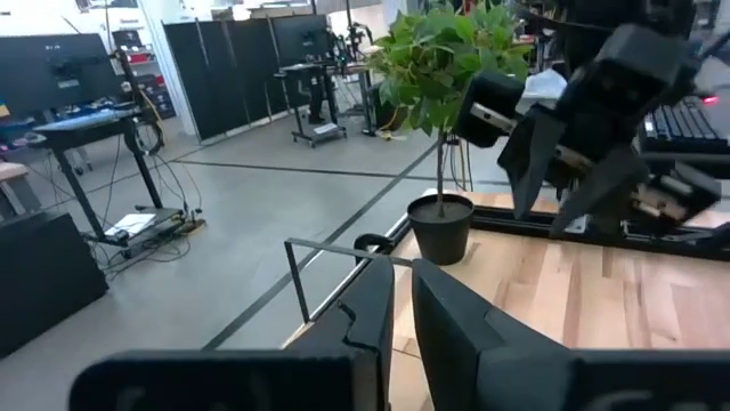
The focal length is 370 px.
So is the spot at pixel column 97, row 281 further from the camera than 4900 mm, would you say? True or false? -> False.
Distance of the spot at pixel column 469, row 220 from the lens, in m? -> 0.660 m, roughly.
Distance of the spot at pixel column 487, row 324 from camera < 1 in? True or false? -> False.
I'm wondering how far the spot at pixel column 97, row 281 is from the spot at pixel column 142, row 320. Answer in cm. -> Straight line: 49.0 cm.
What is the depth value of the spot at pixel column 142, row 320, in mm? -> Depth: 2095 mm.
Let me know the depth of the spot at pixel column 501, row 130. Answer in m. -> Approximately 0.307 m.
